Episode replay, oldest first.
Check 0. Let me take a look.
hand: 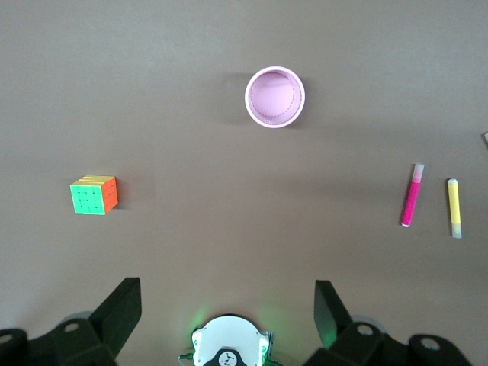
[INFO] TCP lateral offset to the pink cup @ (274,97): right by 61 mm
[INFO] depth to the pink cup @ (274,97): 525 mm
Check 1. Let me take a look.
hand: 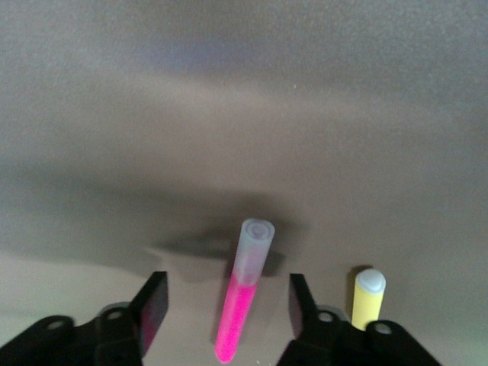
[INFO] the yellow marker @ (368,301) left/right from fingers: right by 79 mm
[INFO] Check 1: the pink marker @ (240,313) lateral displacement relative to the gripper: right by 7 mm
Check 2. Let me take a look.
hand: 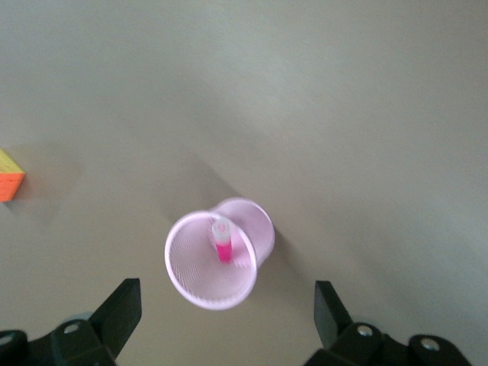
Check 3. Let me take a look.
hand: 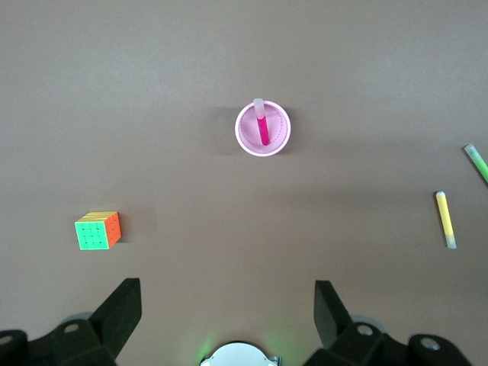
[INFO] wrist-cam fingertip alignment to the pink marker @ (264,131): right by 43 mm / up by 127 mm
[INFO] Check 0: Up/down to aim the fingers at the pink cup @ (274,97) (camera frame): up
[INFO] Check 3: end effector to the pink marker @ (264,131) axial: 368 mm
